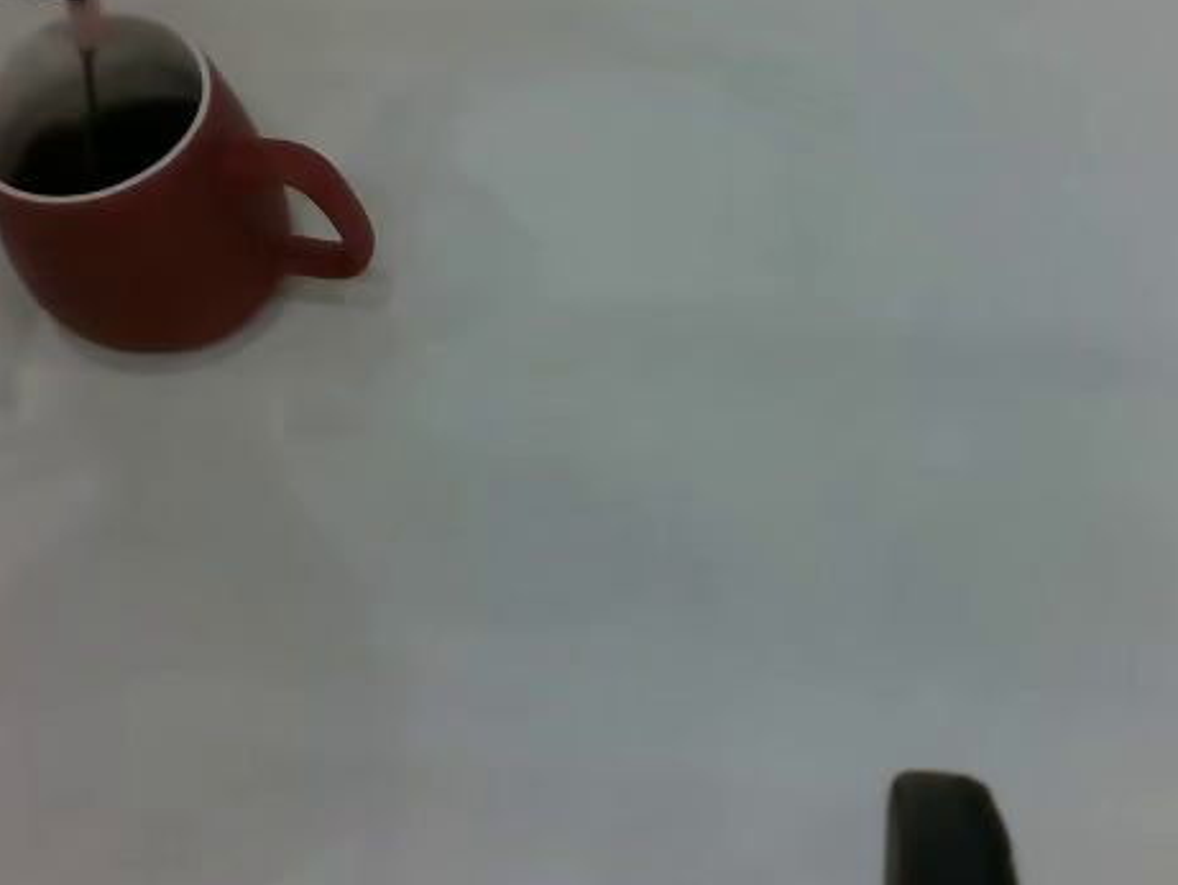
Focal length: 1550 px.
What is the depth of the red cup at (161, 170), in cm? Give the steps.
True size ~ 9.0 cm
Endpoints: (6, 248), (252, 125)
Size in the image = sqrt((252 - 6)**2 + (248 - 125)**2) = 275 px
Depth = focal length * true size / size in the image = 1550 * 9.0 / 275 = 50.7 cm
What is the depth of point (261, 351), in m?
0.57
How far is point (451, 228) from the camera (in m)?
0.59
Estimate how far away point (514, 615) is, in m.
0.52
